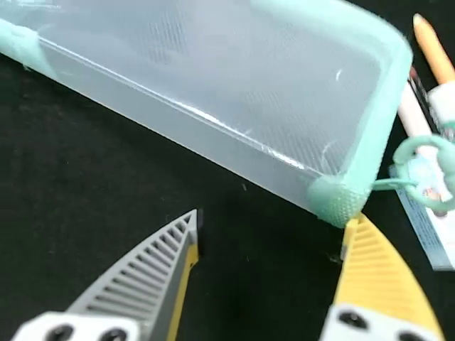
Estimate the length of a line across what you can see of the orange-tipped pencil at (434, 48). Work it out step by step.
Real span: about 1.3 cm
Edge pixels: (424, 54), (441, 45)
Span in the image = sqrt((441 - 424)^2 + (54 - 45)^2) = 19 px
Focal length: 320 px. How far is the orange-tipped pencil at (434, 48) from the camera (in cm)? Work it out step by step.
Distance = focal length * real span / span in the image = 320 * 1.3 / 19 = 21.9 cm
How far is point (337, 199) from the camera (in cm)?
12.5
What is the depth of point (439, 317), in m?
0.170
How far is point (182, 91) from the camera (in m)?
0.184
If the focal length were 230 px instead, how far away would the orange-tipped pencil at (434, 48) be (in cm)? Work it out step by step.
Distance = focal length * real span / span in the image = 230 * 1.3 / 19 = 15.7 cm
